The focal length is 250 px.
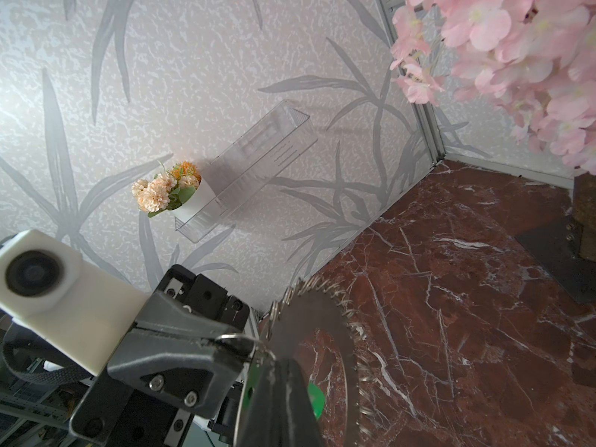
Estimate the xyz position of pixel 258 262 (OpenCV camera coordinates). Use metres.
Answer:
(-0.121, 0.110, 0.748)

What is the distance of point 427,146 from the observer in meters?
0.79

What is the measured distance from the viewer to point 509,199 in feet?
1.87

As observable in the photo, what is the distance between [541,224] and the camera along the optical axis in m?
0.51

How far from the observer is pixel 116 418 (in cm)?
12.3

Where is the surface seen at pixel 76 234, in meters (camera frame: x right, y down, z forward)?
(-0.513, 0.024, 0.541)

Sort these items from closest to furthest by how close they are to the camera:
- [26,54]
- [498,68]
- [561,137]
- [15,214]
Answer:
[498,68], [561,137], [26,54], [15,214]

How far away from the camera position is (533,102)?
0.850ft

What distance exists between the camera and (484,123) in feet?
2.04

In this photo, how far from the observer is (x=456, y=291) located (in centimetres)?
50.9

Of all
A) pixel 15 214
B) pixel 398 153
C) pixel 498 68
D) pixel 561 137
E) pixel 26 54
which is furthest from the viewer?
pixel 398 153

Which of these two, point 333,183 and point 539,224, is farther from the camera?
point 333,183

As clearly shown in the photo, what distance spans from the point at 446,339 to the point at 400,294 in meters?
0.12

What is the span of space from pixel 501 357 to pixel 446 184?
0.40 m

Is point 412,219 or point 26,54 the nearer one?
point 26,54

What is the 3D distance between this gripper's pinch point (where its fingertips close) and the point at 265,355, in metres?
0.01

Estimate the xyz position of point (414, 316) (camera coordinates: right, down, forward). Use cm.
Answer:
(22.9, 17.3, 52.0)

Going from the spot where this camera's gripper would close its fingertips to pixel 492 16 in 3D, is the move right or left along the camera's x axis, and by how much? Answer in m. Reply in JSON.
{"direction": "right", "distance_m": 0.135}

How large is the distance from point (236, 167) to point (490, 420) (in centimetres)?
62.0

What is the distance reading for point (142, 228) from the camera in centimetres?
59.1

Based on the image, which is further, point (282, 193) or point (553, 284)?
point (282, 193)

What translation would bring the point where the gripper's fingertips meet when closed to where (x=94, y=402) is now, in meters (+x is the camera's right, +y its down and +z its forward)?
(-0.096, 0.033, 0.024)

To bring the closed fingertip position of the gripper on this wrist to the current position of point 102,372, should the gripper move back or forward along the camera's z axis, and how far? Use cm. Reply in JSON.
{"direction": "forward", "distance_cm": 3.0}

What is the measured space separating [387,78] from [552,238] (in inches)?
18.41

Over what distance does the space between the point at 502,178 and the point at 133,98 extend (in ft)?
2.68

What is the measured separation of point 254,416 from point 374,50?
733 millimetres

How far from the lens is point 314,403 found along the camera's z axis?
510mm
